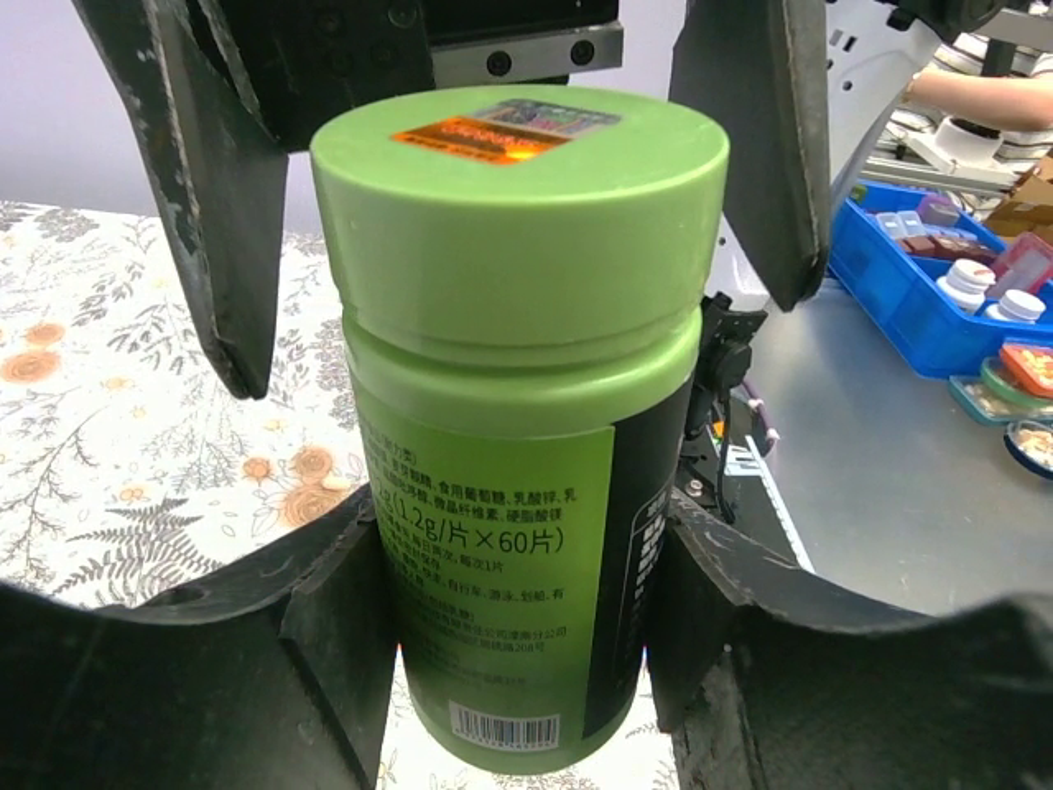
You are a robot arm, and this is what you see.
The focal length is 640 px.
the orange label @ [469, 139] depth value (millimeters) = 74
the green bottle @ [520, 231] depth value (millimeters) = 59
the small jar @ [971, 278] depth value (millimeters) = 671
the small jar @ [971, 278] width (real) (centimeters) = 4.7
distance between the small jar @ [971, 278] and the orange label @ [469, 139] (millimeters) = 769
